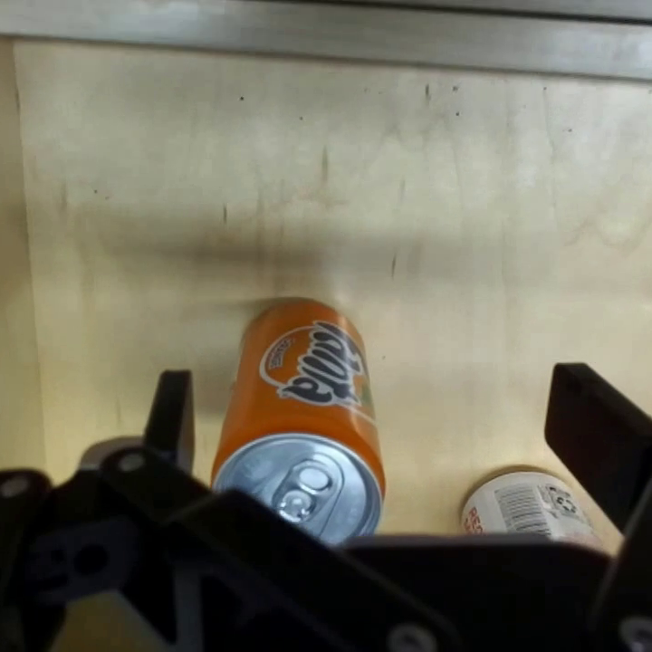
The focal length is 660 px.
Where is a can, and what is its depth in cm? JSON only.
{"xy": [299, 455], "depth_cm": 20.2}
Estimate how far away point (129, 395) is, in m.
0.32
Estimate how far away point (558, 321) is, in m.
0.29
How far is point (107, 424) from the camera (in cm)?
33.0
